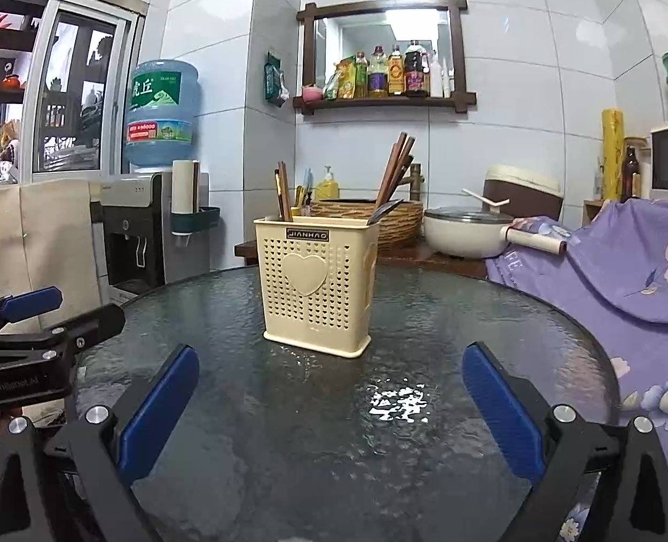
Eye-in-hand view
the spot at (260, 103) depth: 109.7 cm
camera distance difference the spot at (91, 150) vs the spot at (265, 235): 57.7 cm
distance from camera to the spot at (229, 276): 71.0 cm
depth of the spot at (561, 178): 107.2 cm
